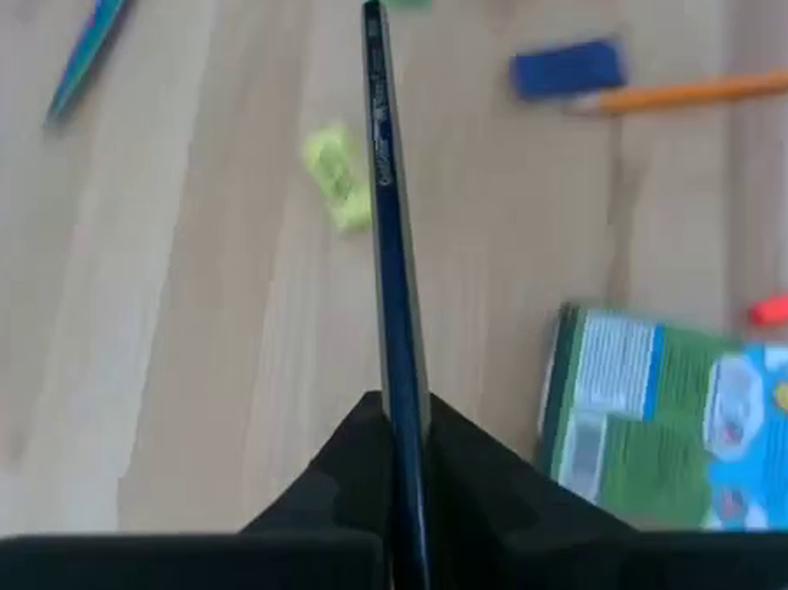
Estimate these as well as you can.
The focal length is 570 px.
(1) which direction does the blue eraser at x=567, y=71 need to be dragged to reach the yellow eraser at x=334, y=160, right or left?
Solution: left
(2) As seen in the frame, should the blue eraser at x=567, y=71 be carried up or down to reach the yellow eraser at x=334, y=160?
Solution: down
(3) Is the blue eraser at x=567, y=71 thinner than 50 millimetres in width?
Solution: yes
